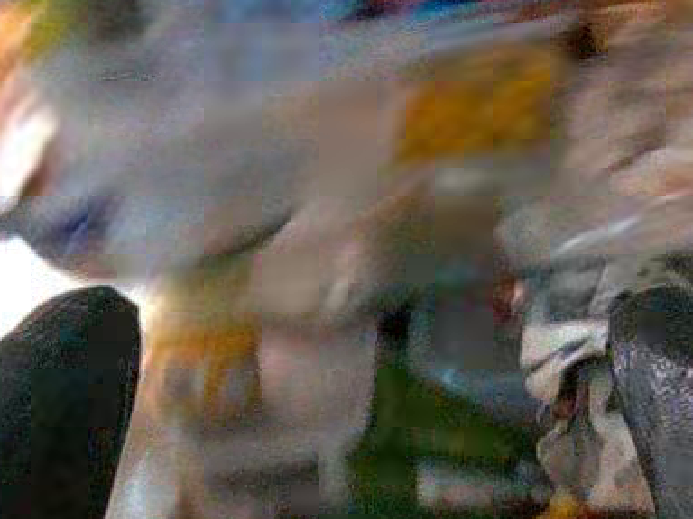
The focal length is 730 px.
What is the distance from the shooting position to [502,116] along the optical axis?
0.364 meters

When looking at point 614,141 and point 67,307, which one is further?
point 614,141

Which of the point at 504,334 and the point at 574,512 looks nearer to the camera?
the point at 574,512

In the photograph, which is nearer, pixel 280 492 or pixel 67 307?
pixel 67 307

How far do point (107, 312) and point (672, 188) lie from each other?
0.205m

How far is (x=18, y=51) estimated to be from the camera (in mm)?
392

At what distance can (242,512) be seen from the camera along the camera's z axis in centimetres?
40.4

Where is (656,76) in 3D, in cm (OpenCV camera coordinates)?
(11.4, -6.8, 27.5)

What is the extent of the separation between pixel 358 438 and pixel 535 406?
10.7 cm

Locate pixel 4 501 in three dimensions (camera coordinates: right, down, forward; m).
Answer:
(-0.030, 0.021, 0.061)

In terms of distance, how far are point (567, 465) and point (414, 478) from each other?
78mm

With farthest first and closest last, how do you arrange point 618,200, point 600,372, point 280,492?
1. point 280,492
2. point 600,372
3. point 618,200

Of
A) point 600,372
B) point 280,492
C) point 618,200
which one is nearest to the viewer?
point 618,200

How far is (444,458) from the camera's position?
1.289 feet

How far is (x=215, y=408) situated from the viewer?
0.426 meters

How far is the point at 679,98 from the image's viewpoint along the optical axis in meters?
0.260

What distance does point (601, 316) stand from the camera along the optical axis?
343 millimetres

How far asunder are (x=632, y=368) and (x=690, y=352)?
14 millimetres

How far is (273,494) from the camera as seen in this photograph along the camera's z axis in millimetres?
405

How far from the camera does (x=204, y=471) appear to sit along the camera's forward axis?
0.401 metres

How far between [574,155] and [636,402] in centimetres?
19.3

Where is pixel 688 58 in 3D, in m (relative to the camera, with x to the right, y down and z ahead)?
(0.126, -0.074, 0.276)

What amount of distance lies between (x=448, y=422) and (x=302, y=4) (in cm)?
26.6
